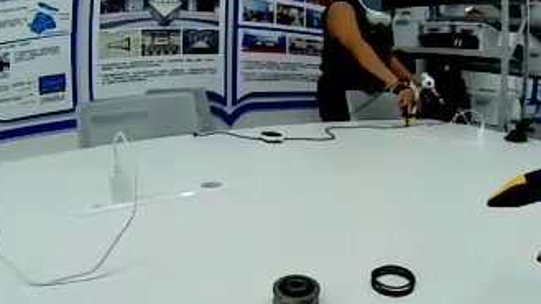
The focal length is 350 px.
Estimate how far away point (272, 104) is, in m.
2.698
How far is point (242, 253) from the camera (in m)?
0.391
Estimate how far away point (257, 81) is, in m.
2.551
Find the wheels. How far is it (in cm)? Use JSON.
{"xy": [296, 294], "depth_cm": 28.3}
